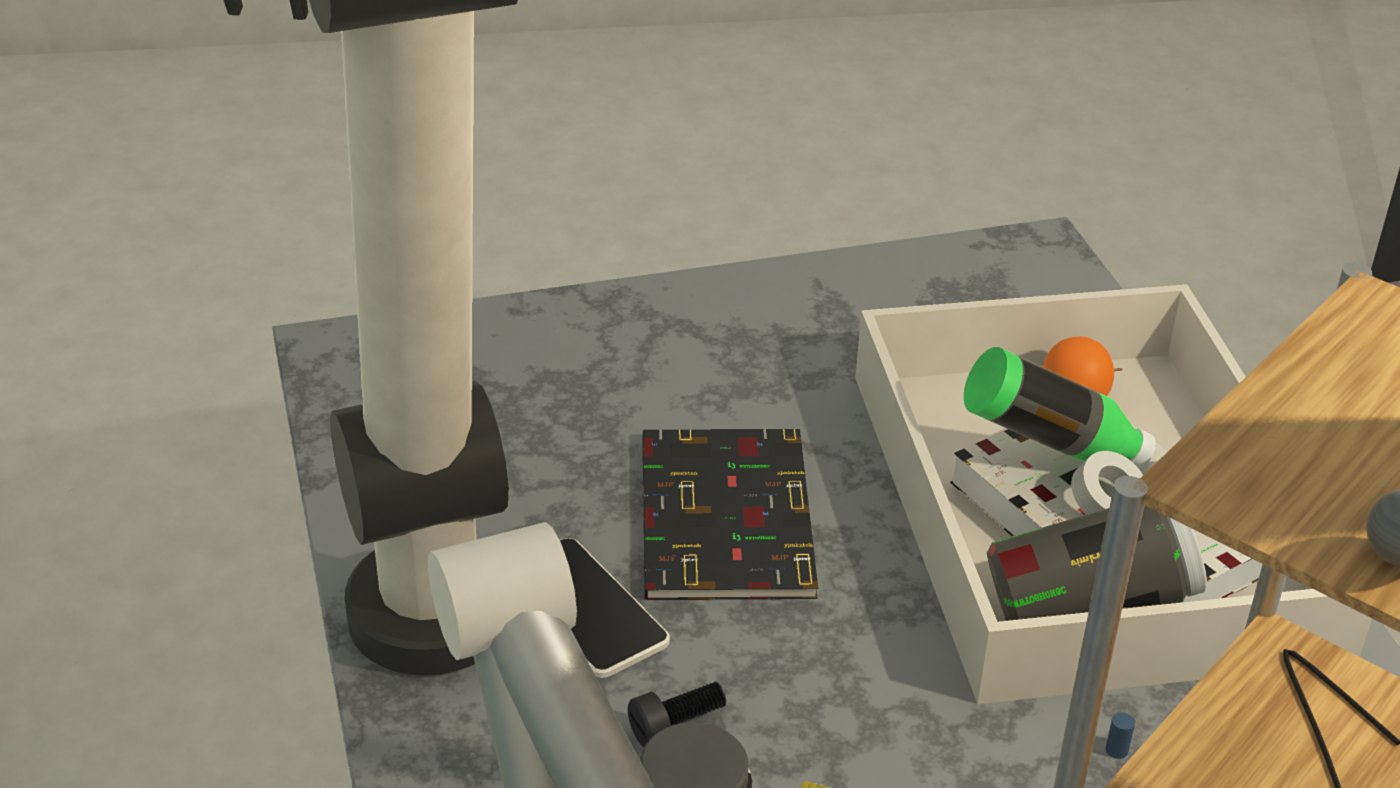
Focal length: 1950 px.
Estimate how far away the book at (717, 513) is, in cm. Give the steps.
Actual size ≈ 13.5 cm
Opposite edges: (643, 515), (809, 512)
Size in the image = √((809 − 643)² + (515 − 512)²) = 166 px
Depth = focal length × actual size / size in the image = 1950 × 13.5 / 166 = 158.6 cm
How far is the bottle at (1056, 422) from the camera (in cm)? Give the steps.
Actual size ≈ 5.4 cm
Opposite edges: (1047, 445), (1075, 382)
Size in the image = √((1075 − 1047)² + (445 − 382)²) = 69 px
Depth = focal length × actual size / size in the image = 1950 × 5.4 / 69 = 152.6 cm
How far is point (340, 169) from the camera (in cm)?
349.9
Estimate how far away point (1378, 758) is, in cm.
107.5
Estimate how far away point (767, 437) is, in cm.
166.4
